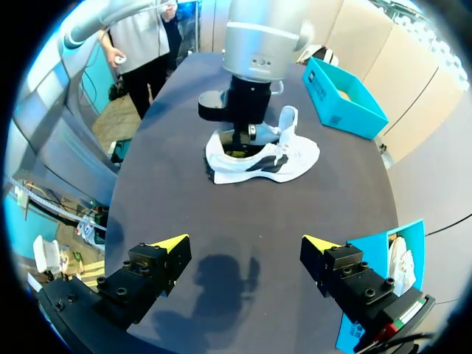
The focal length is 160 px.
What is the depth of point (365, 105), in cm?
52.4
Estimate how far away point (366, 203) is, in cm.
39.0
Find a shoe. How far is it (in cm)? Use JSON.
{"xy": [281, 160], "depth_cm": 33.4}
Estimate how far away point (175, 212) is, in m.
0.323
